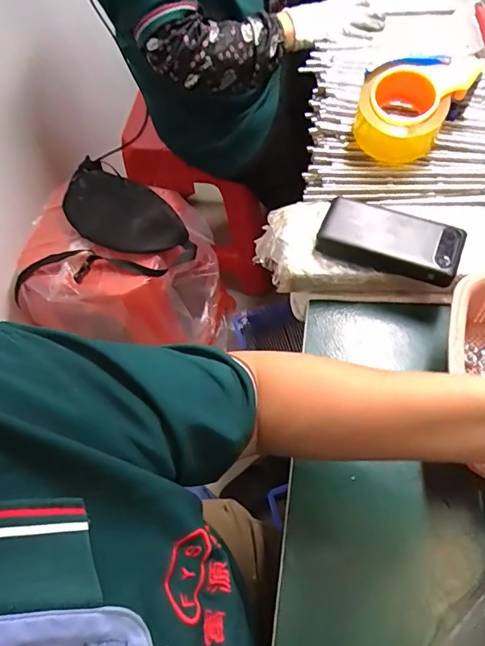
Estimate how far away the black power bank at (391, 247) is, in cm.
51.5
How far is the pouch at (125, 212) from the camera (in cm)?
90.5
